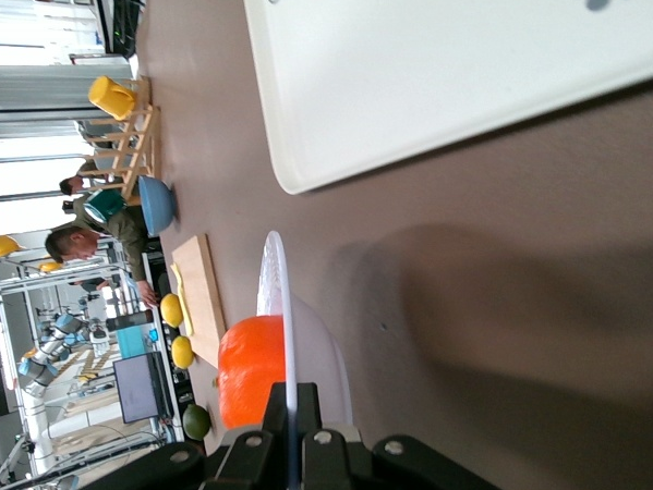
deeper of the spot at (434,54) and the spot at (229,127): The spot at (229,127).
the spot at (558,182) range from camera: 16.3 cm.
the spot at (303,82) depth estimate: 31.8 cm.
sensor-to-spot at (576,81) distance: 14.8 cm.
distance camera to the spot at (652,181): 13.6 cm.
